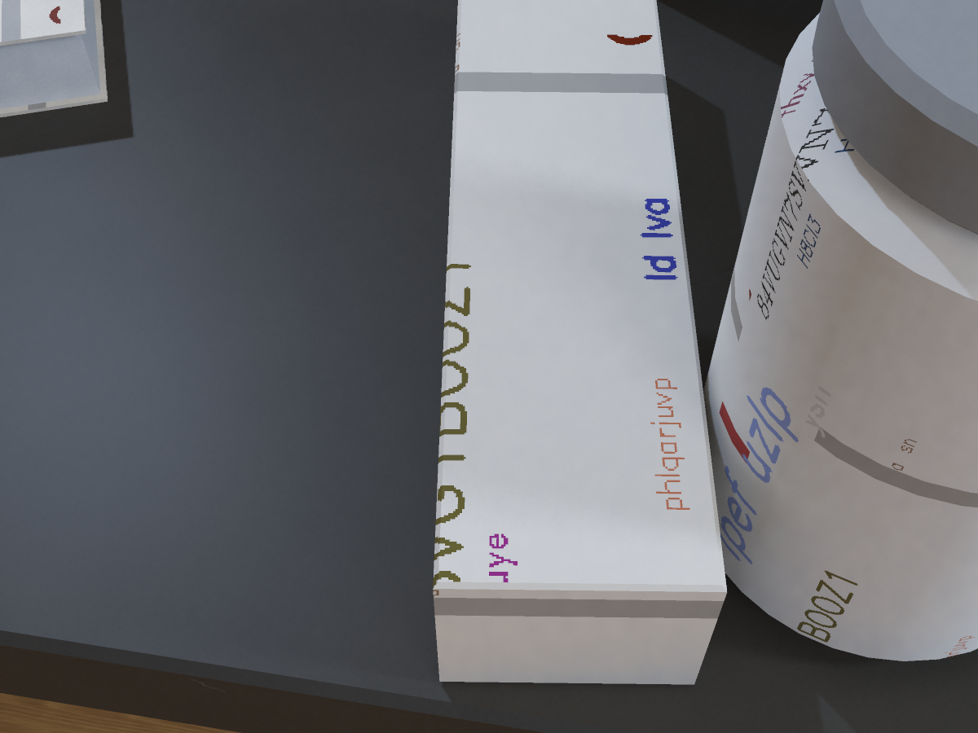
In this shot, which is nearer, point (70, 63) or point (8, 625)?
point (8, 625)

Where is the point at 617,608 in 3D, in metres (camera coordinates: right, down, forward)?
(0.020, 0.038, 0.189)

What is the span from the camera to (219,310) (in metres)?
0.27

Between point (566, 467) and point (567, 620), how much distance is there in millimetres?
24

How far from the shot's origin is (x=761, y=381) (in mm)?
181

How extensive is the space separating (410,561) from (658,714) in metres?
0.05

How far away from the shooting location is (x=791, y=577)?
0.20 metres

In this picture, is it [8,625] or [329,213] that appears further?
[329,213]

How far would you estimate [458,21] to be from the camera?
0.878ft

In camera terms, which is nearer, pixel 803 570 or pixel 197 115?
pixel 803 570

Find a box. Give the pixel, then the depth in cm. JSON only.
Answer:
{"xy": [570, 362], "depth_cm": 21.0}

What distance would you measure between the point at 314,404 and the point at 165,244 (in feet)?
0.19

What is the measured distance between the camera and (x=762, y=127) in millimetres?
302

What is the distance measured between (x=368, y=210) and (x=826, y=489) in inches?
5.56

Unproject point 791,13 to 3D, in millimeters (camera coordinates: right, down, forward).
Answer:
(82, -95, 326)

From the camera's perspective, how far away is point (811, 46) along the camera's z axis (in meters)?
0.16

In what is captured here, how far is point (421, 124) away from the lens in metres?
0.30

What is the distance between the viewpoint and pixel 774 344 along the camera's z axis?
0.17 metres
